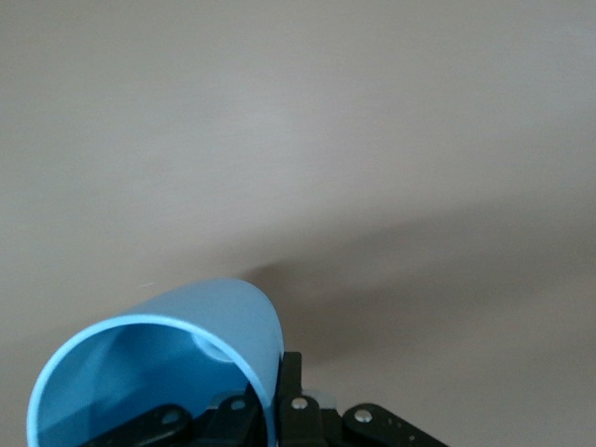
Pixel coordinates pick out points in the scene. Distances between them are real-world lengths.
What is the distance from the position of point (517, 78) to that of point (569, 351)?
217mm

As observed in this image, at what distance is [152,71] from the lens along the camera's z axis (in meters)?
0.264

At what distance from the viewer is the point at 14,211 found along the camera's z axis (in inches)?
10.64

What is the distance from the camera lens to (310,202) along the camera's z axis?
0.913 ft

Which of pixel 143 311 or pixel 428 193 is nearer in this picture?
pixel 143 311

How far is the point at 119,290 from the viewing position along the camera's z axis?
0.280 m

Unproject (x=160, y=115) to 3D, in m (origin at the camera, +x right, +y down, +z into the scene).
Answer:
(-0.095, -0.075, 0.267)

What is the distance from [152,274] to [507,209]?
10.53 inches

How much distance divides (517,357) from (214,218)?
260 mm

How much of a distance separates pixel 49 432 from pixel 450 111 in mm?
284

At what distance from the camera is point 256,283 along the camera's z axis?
28.4 cm

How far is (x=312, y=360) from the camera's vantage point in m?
0.292

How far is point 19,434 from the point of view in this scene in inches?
11.38

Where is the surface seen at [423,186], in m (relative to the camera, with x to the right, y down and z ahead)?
(0.092, -0.027, 0.280)

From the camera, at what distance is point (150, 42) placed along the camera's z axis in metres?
0.261

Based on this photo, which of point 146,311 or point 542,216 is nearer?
point 146,311
